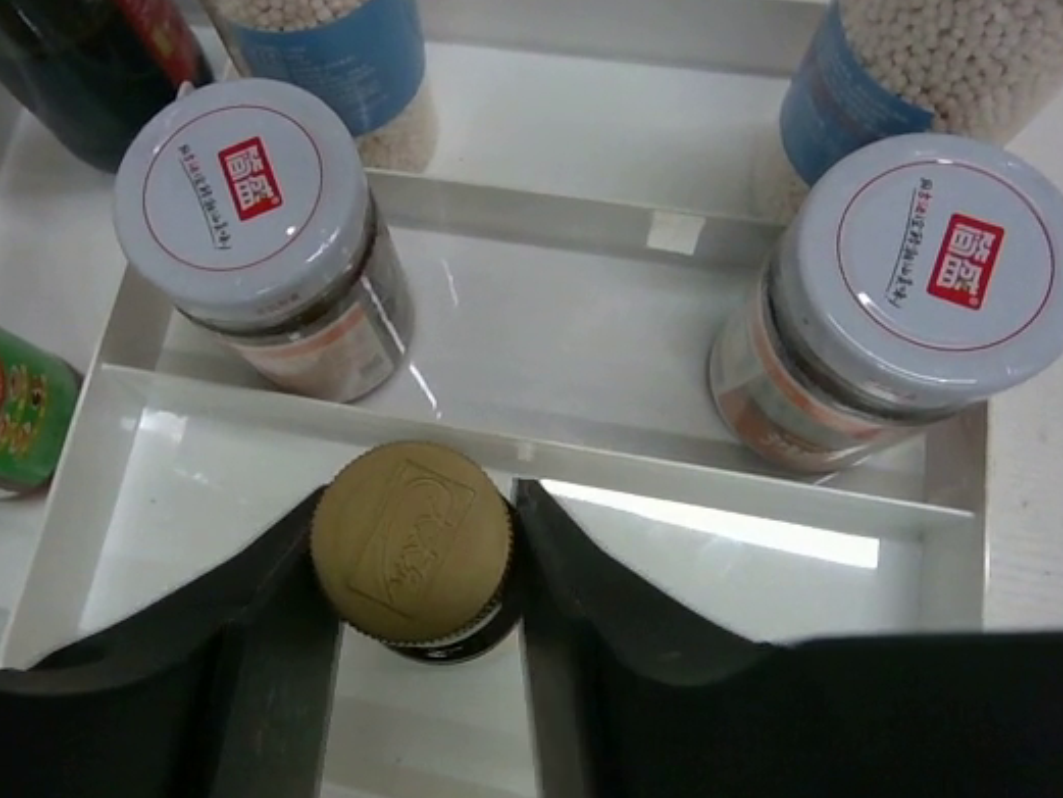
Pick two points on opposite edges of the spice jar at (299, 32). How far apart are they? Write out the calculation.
Physical span ≈ 5.5 cm
Endpoints: (226, 46), (417, 10)
Span in pixels = √((417 - 226)² + (46 - 10)²) = 194 px
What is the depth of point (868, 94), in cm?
19.6
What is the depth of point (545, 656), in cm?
9.6
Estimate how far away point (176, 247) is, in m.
0.184
